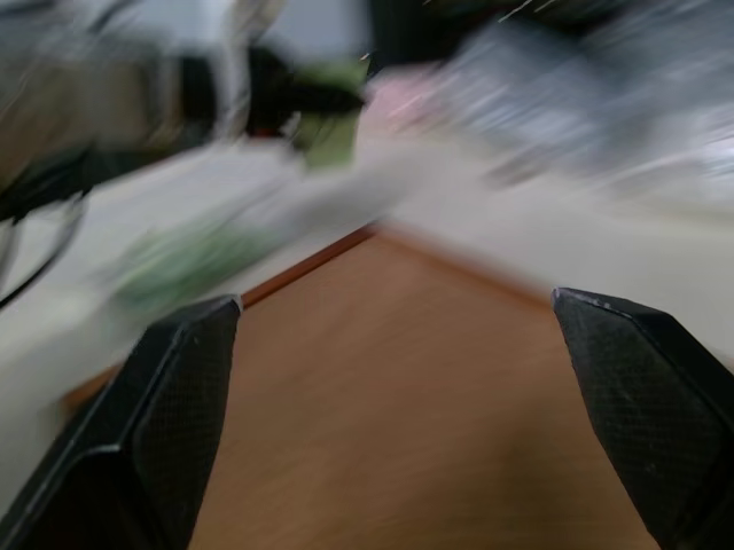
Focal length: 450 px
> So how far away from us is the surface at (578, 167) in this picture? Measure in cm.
Around 44.1 cm.
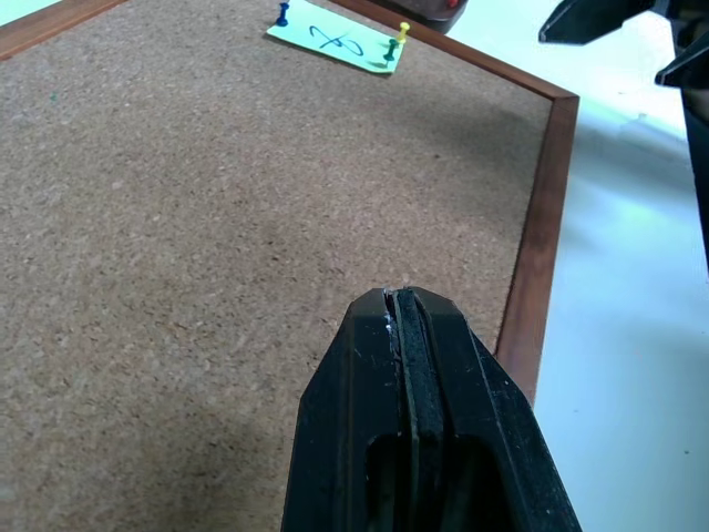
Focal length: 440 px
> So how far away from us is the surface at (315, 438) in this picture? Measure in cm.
Around 6.1 cm.
